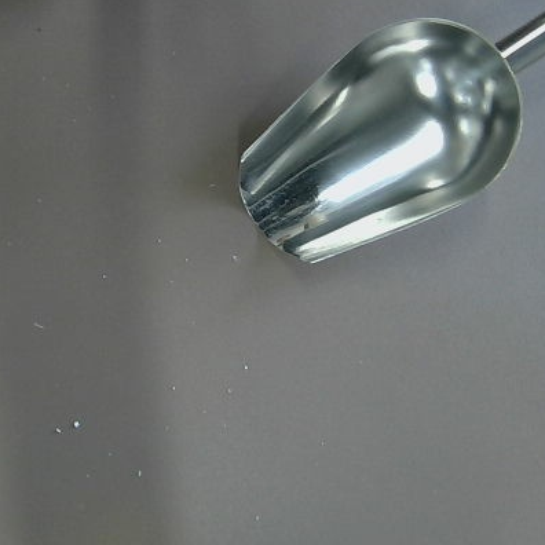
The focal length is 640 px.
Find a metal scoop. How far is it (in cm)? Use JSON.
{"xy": [388, 138], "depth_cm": 33.7}
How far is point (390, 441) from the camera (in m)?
0.361
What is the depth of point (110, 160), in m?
0.360
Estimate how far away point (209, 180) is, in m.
0.359
